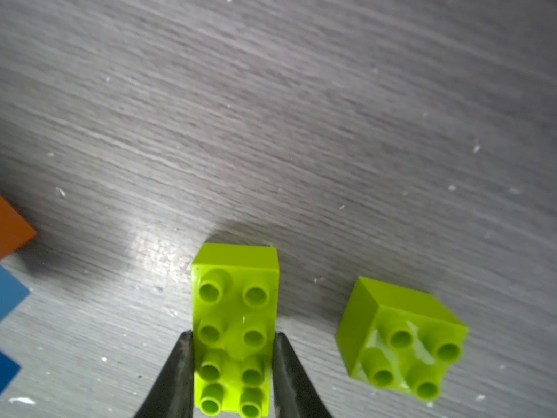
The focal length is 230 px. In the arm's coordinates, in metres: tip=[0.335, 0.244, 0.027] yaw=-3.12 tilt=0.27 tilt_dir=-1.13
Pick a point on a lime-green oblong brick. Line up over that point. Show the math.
Lime-green oblong brick: pixel (235, 289)
Where the gripper would land: (256, 345)
Error right in the picture ≈ -0.007 m
Error up in the picture ≈ 0.028 m
Picture right, in the arm's axes = (cos(yaw), sin(yaw)) = (cos(-3.12), sin(-3.12)) = (-1.000, -0.022)
Picture up, in the arm's axes = (-sin(yaw), cos(yaw)) = (0.022, -1.000)
Move = error right × picture right + error up × picture up = -0.007 × (-1.000, -0.022) + 0.028 × (0.022, -1.000) = (0.008, -0.028) m
Goal = tip + move = (0.335, 0.244) + (0.008, -0.028) = (0.343, 0.216) m
Length of the move = √(0.008² + (-0.028)²) = 0.029 m
Lined up to begin with (within 0.02 m)? 0.029 ≥ 0.02, so no
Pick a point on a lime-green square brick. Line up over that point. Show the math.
Lime-green square brick: pixel (400, 340)
Where the gripper would land: (256, 345)
Error right in the picture ≈ 0.050 m
Error up in the picture ≈ 0.011 m
Picture right, in the arm's axes = (cos(yaw), sin(yaw)) = (cos(-3.12), sin(-3.12)) = (-1.000, -0.022)
Picture up, in the arm's axes = (-sin(yaw), cos(yaw)) = (0.022, -1.000)
Move = error right × picture right + error up × picture up = 0.050 × (-1.000, -0.022) + 0.011 × (0.022, -1.000) = (-0.050, -0.012) m
Goal = tip + move = (0.335, 0.244) + (-0.050, -0.012) = (0.285, 0.232) m
Length of the move = √((-0.050)² + (-0.012)²) = 0.051 m
Lined up to begin with (within 0.02 m)? 0.051 ≥ 0.02, so no
